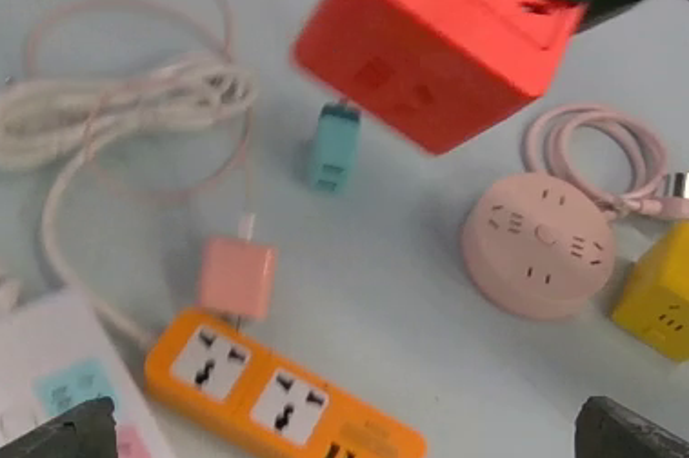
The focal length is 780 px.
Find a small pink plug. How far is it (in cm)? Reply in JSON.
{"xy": [237, 260], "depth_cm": 45.0}
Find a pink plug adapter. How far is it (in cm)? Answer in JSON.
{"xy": [537, 237], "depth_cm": 51.9}
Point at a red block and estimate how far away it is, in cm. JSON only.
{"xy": [440, 28], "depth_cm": 19.4}
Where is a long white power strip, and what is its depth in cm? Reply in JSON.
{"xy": [33, 360], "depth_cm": 40.6}
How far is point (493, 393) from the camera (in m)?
0.496
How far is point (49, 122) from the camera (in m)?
0.473
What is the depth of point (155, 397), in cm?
43.7
